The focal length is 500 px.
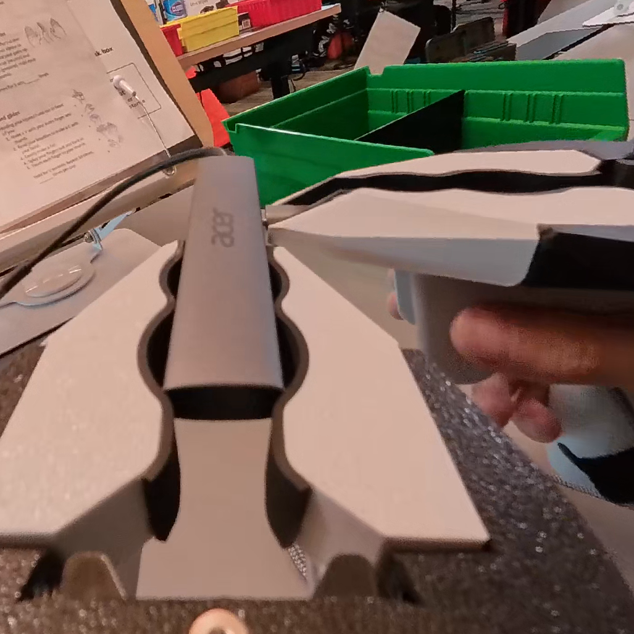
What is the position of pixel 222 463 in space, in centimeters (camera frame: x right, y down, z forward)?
(-5.5, 8.1, 27.7)

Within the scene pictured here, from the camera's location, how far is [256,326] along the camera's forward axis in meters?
0.097

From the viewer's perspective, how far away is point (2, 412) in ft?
0.239

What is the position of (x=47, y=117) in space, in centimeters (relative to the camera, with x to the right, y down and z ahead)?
(-21.6, -16.1, 35.9)

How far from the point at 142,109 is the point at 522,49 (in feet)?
2.870

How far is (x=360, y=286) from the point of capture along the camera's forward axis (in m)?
0.409

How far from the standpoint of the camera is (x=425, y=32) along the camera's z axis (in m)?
3.276

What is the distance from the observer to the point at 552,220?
0.125 m

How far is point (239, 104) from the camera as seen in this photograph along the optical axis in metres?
4.592

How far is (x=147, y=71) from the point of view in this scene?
41.9cm

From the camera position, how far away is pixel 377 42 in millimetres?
3304

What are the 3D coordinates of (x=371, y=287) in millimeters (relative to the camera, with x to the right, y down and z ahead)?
(38, -25, 405)

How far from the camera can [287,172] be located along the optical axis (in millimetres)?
476

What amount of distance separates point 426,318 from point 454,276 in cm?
2.1
